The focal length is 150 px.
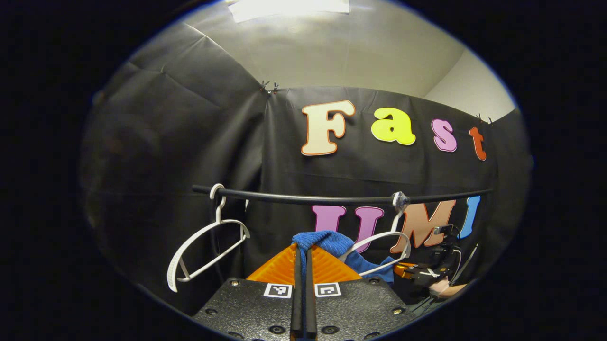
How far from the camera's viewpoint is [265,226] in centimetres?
71.9

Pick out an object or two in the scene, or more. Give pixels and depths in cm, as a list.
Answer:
- black rail (332, 200): 25.3 cm

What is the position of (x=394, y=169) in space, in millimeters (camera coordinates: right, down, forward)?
(393, -14, 577)

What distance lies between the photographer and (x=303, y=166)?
27.89 inches

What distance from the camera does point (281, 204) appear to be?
72.2cm

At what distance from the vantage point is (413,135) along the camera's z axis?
1.885 feet

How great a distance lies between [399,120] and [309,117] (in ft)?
1.55

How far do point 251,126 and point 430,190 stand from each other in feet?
3.11

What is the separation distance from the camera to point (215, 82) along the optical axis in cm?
43.6

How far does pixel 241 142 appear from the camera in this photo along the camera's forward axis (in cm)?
65.1

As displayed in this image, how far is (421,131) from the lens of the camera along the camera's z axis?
22.38 inches

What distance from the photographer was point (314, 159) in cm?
69.8

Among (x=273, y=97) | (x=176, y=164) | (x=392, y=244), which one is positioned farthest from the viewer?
(x=273, y=97)

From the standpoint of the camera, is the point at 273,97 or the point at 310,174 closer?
the point at 310,174

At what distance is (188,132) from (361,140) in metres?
0.70

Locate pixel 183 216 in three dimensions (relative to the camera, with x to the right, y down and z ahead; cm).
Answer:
(-38.7, 15.9, 35.2)

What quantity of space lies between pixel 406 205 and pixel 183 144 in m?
0.62

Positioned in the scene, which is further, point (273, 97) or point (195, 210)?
point (273, 97)
